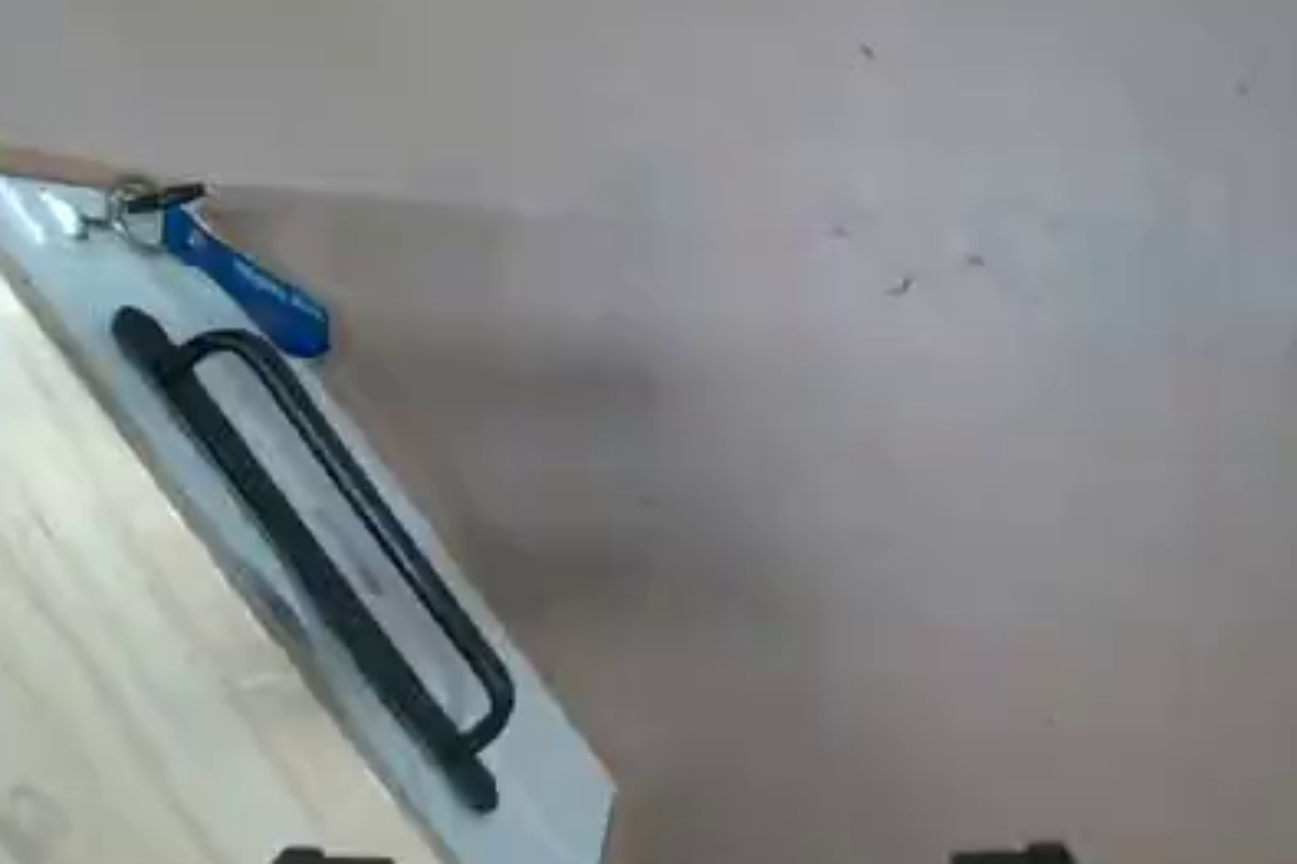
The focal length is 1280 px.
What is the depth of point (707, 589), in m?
0.59
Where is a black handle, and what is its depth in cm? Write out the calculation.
Location: (458, 744)
Edge pixels: (192, 338), (487, 741)
Size in the image = sqrt((487 - 192)^2 + (741 - 338)^2) = 499 px
True size: about 16.7 cm
Depth = focal length * true size / size in the image = 1280 * 16.7 / 499 = 42.8 cm
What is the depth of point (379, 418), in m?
0.58
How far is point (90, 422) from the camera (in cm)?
37.0
